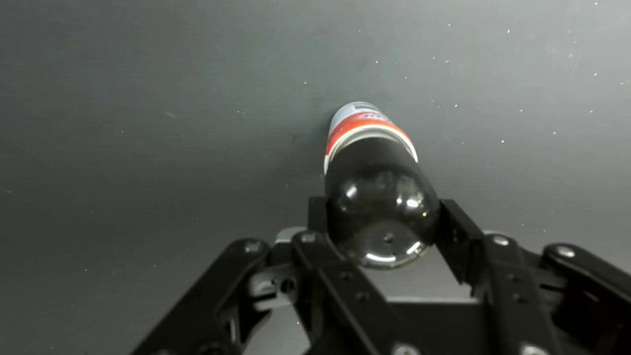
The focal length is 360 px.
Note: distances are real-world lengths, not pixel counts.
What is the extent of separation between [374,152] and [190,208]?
0.855 ft

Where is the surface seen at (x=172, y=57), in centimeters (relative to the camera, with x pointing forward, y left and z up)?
(32.4, 13.0, 10.9)

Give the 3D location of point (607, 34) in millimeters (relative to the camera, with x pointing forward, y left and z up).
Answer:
(305, -244, 122)

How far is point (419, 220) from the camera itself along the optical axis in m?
0.149

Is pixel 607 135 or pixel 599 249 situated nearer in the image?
pixel 607 135

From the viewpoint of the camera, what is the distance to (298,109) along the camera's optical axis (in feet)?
1.097

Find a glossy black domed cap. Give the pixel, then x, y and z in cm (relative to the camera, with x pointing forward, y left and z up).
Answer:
[382,202], at (14.7, -2.6, -0.9)

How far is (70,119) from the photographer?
0.345 meters

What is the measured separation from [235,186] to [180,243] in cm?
9.0

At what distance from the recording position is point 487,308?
0.093 meters

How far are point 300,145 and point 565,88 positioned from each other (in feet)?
0.793

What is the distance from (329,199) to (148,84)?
254 millimetres

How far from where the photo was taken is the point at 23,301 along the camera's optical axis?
0.415 m

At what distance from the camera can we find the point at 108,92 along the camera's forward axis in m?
0.336

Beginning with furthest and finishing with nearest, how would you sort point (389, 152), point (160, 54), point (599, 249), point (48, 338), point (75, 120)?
point (48, 338), point (599, 249), point (75, 120), point (160, 54), point (389, 152)

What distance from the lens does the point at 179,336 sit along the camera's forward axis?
81 millimetres

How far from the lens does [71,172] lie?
362 millimetres

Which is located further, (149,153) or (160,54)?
(149,153)
